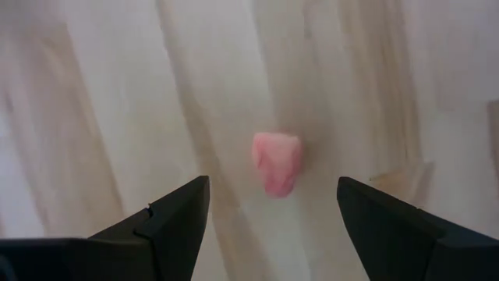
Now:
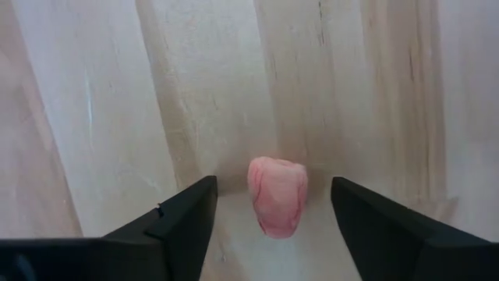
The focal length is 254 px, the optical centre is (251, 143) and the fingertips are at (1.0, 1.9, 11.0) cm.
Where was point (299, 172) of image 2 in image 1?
[293, 143]
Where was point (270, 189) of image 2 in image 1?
[270, 158]
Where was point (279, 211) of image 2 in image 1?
[278, 175]
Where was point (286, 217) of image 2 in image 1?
[284, 179]
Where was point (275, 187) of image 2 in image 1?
[274, 156]
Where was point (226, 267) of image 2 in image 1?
[237, 224]
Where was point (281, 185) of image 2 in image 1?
[278, 154]
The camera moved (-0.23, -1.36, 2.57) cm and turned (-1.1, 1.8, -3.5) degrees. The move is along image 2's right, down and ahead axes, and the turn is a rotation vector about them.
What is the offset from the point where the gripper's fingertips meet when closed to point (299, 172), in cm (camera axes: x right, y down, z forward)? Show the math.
Match in image 1: (293, 143)
Lens distortion: small
Corrected for the turn = (293, 143) rotated by (1.1, -1.8, 3.5) degrees = (285, 140)
Disparity in y = 140 - 172 = -32 px
Pixels from centre = 140 - 143 = -3 px
Depth = (focal length × move down - pixels from centre × move ahead) / disparity = (254 × (-1.36) - (-3) × 2.57) / (-32) = (-345.44 - (-7.71)) / (-32) = -337.73 / (-32) = 10.6 cm
Right of the camera = (x - centre x) × depth / focal length = (299 - 251) × 10.6 / 254 = 2.0 cm
Down from the camera = (y - centre y) × depth / focal length = (172 - 143) × 10.6 / 254 = 1.2 cm
From the fingertips = (right, down, depth) - fingertips = (2.0, 1.2, 10.6) - (1.0, 1.9, 11.0) = (1.0, -0.7, -0.4) cm
Is that point where the fingertips would close? yes
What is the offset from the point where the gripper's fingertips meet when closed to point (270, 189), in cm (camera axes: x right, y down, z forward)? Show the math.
Match in image 1: (270, 158)
Lens distortion: small
Corrected for the turn = (270, 158) rotated by (1.1, -1.8, 3.5) degrees = (261, 154)
Disparity in y = 154 - 189 = -35 px
Pixels from centre = 154 - 143 = 11 px
Depth = (focal length × move down - pixels from centre × move ahead) / disparity = (254 × (-1.36) - 11 × 2.57) / (-35) = (-345.44 - 28.27) / (-35) = -373.71 / (-35) = 10.7 cm
Right of the camera = (x - centre x) × depth / focal length = (270 - 251) × 10.7 / 254 = 0.8 cm
Down from the camera = (y - centre y) × depth / focal length = (189 - 143) × 10.7 / 254 = 1.9 cm
From the fingertips = (right, down, depth) - fingertips = (0.8, 1.9, 10.7) - (1.0, 1.9, 11.0) = (-0.2, 0.0, -0.3) cm
Is that point where the fingertips would close? yes
